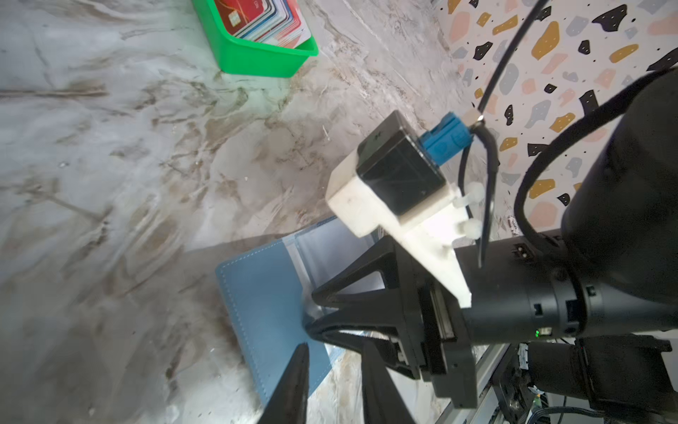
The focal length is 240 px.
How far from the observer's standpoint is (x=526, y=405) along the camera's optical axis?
1.101 feet

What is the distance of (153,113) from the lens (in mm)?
171

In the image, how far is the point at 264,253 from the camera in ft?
0.585

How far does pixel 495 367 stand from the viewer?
1.085 ft

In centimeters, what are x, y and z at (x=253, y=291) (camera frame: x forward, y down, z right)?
(16.5, 4.6, -5.6)

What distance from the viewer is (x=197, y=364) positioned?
0.484 feet

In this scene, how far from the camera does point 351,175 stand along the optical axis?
9.7 cm

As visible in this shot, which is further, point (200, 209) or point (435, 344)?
point (200, 209)

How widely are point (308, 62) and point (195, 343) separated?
11.25 inches

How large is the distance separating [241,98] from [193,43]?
5.4 cm

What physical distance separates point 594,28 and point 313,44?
0.610m

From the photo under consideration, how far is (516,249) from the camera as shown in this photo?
0.460 ft

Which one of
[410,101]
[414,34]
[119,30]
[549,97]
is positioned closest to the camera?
[119,30]

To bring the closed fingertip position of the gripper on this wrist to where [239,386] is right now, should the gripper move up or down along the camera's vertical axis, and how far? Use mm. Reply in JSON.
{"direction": "down", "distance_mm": 52}

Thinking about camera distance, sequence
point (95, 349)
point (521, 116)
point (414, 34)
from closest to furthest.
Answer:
point (95, 349) < point (414, 34) < point (521, 116)

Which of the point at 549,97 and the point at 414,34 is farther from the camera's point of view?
the point at 549,97

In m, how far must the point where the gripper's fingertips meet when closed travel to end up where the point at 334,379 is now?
0.122

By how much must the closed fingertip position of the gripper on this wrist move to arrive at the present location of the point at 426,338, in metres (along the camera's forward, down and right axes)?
(0.037, 0.011, 0.050)

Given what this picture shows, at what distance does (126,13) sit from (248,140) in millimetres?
117

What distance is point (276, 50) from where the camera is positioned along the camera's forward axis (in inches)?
8.16

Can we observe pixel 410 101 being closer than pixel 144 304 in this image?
No

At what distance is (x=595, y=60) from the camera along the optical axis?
0.473m

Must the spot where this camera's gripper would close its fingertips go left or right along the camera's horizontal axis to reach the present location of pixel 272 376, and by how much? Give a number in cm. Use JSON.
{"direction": "left", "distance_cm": 4.1}

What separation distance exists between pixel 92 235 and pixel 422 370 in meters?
0.206

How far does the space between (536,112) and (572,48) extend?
117mm

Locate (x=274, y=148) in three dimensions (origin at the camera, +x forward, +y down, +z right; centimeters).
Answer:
(22.1, -6.2, -5.7)

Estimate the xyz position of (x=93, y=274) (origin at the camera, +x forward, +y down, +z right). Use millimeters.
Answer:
(132, 28, -134)
